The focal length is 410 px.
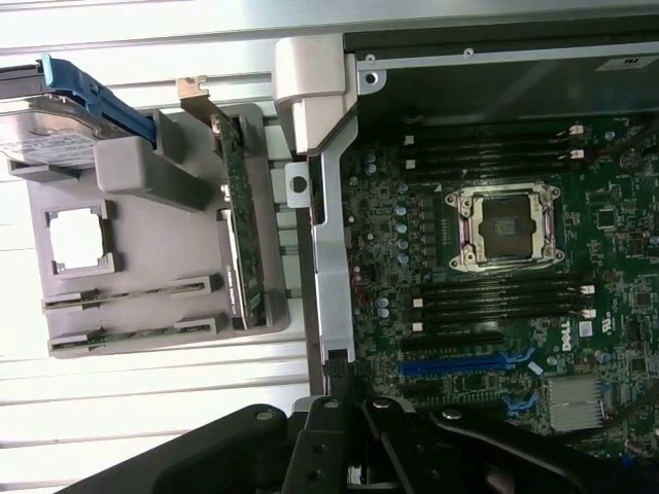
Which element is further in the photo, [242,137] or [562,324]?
[562,324]

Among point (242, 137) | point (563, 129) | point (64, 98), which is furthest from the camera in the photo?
point (563, 129)

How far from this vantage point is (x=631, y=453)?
1.188 feet

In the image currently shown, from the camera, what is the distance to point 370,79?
0.207 meters

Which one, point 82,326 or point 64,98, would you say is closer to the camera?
point 64,98

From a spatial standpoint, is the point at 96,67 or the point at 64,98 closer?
the point at 64,98

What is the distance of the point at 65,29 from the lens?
0.370 metres

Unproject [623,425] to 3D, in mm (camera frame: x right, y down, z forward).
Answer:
(266, 156, 361)

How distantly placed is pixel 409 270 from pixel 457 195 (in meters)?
0.078

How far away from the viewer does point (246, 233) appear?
311 mm

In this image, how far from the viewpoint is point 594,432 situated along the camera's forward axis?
14.09 inches

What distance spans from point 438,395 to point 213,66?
0.361m

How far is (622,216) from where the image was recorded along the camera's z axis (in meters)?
0.357

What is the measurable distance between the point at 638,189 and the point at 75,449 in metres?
0.565

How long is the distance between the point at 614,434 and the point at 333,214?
0.345 m

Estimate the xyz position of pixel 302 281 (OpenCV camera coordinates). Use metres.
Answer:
(-0.023, 0.026, 0.361)

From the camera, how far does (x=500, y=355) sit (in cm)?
35.5

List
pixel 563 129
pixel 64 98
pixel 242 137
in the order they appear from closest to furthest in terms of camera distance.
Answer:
1. pixel 64 98
2. pixel 242 137
3. pixel 563 129

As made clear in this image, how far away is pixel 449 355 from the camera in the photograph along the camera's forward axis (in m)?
0.356

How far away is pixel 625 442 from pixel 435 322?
0.678 feet

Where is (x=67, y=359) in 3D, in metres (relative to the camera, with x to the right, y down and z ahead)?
(-0.242, 0.100, 0.372)

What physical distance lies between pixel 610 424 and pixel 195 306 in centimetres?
38.4

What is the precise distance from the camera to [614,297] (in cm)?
35.8
